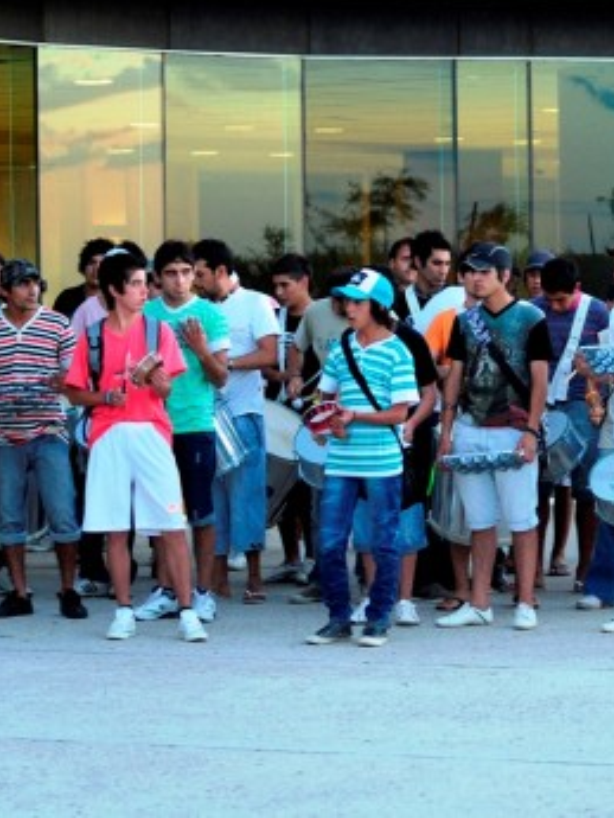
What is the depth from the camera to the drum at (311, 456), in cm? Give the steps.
Edges: (300, 424), (319, 488)
Physical span across the line of sight ≈ 36.2 cm
Apparent span = √((319 - 300)² + (488 - 424)²) = 67 px
Focal length ≈ 2490 px
Depth = focal length × physical span / apparent span = 2490 × 36.2 / 67 = 1345.3 cm
